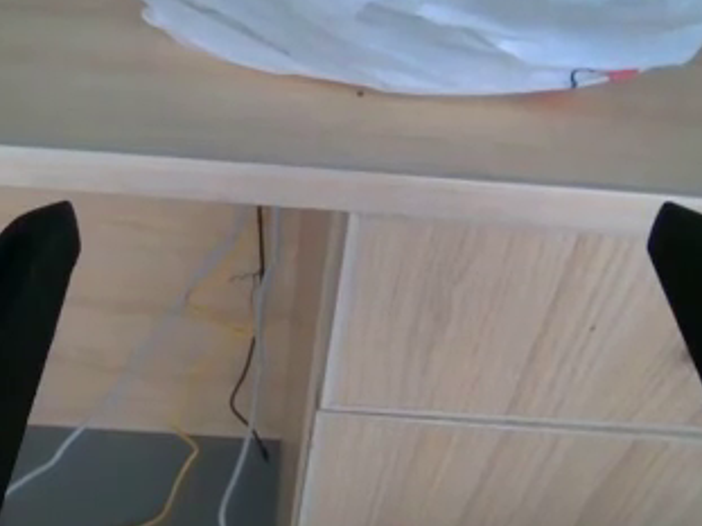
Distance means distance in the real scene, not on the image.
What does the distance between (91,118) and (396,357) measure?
171mm

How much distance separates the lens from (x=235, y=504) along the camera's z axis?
112.5 centimetres

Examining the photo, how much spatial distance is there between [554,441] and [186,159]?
249 millimetres

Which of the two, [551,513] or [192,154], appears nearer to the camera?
[192,154]

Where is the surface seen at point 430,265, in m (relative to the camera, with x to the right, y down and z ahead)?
(0.032, 0.001, 0.307)

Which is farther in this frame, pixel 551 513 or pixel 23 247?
pixel 551 513

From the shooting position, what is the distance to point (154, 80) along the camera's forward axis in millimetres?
301

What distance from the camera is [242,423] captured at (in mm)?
1156

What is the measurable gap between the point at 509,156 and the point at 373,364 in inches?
4.73

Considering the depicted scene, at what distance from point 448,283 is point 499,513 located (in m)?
0.199

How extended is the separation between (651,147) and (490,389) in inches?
5.31

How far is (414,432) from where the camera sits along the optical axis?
0.388 m

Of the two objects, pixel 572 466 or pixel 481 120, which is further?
pixel 572 466

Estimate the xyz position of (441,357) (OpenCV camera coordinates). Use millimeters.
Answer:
(41, 45, 348)

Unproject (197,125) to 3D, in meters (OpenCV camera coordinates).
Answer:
(-0.059, -0.053, 0.281)

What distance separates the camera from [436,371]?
0.355m

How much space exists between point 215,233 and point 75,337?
29.8 centimetres

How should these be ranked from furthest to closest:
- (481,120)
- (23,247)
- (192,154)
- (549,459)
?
1. (549,459)
2. (481,120)
3. (192,154)
4. (23,247)

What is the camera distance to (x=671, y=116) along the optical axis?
324mm

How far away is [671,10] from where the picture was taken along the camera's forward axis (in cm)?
28.1

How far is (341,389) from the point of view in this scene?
363 millimetres

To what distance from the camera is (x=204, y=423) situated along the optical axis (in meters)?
1.169

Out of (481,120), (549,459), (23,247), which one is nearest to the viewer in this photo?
(23,247)
